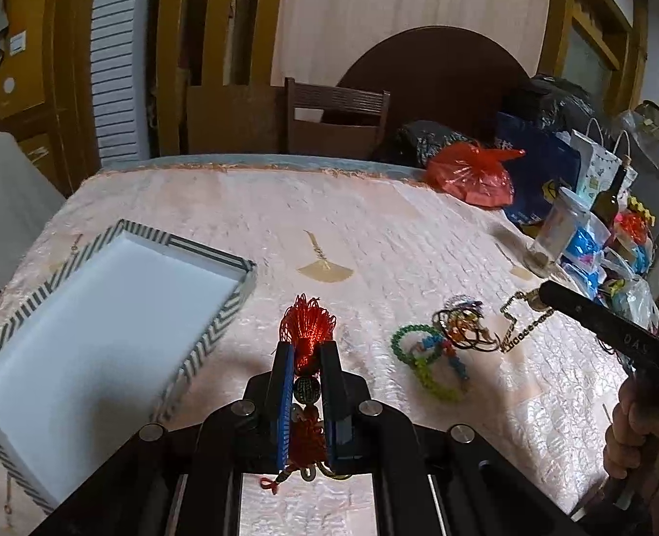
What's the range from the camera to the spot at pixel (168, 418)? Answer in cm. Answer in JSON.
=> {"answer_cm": 20.5}
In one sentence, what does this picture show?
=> A gripper is holding a red tasselled ornament above a cloth-covered table that also has a striped-edged box and some bracelets on it.
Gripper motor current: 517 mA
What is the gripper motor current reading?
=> 517 mA
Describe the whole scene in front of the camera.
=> A black gripper holds a red tasselled ornament over a table covered with a pale, wrinkled cloth. A shallow white box with a striped rim sits on the left, and a pile of bracelets and cords lies on the right, near a second black tool held by a hand. Behind the table are a wooden chair, a dark round panel and a clutter of bags and other items.
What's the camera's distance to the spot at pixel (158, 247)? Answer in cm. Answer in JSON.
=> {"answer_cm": 35.2}
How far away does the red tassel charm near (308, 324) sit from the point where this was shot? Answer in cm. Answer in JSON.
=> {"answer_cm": 12.6}
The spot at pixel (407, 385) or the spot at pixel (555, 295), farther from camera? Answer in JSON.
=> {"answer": "spot at pixel (407, 385)"}
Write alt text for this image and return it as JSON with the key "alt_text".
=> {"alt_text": "Black gripper holding a red tasselled ornament over a table with a white striped-edged box and a pile of colourful bracelets"}
